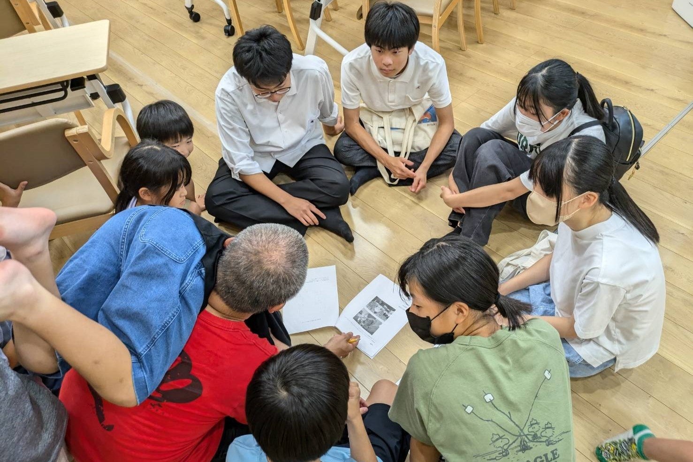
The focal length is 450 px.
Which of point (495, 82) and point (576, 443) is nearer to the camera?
point (576, 443)

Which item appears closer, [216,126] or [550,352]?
[550,352]

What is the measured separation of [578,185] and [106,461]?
152cm

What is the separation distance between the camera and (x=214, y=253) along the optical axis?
1.31 meters

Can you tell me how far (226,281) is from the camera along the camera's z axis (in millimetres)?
1189

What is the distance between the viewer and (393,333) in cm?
183

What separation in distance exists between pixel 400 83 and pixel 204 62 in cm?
178

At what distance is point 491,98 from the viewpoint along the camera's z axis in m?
2.81

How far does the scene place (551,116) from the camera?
5.77 ft

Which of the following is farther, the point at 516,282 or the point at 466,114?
the point at 466,114

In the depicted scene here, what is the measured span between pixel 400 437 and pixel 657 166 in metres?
2.01

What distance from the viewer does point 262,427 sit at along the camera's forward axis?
3.26 feet

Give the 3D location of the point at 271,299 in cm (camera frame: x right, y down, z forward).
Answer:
(-20, 18, 121)

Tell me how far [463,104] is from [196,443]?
91.8 inches

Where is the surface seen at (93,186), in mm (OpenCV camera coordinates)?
(-1074, -187, 1927)

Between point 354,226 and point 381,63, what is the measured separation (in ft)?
2.54

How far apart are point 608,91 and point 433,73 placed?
1.33 metres

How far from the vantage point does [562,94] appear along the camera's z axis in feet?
5.55

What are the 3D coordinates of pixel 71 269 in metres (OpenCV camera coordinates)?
(-0.75, 0.10, 1.24)

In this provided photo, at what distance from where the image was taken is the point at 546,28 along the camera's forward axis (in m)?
3.30

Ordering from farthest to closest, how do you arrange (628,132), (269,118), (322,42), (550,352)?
1. (322,42)
2. (269,118)
3. (628,132)
4. (550,352)

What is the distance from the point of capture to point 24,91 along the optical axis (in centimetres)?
206

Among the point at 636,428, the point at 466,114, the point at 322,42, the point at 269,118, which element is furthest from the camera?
the point at 322,42
